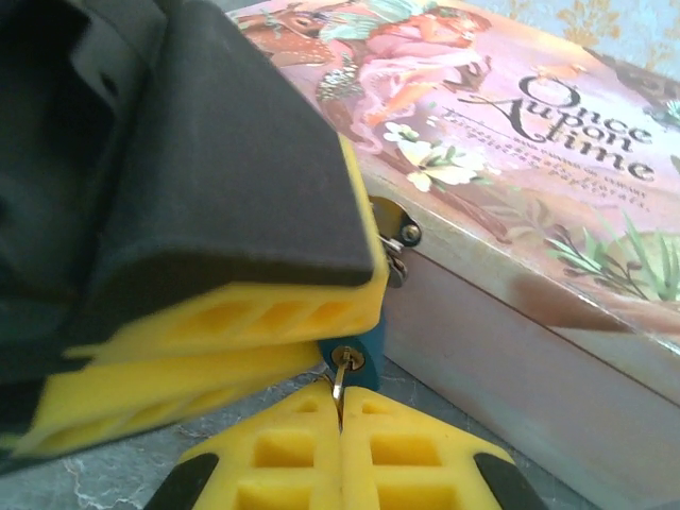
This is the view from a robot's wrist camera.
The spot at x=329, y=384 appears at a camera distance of 4 in.
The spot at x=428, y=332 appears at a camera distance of 6 in.
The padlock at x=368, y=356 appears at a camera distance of 4 in.
